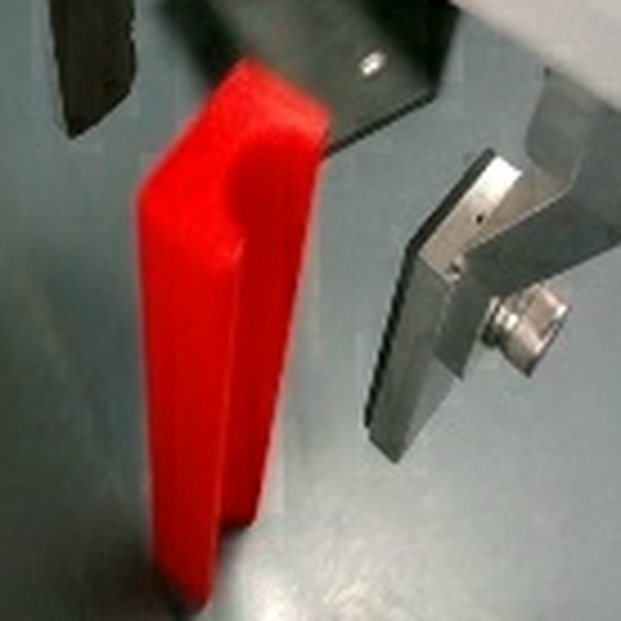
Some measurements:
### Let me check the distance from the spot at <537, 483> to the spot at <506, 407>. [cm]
2.8 cm.

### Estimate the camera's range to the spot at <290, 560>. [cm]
26.6 cm.

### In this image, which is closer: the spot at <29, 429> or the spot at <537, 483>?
The spot at <29, 429>.

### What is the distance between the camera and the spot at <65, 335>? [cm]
29.5 cm.

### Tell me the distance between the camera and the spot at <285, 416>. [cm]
29.4 cm.

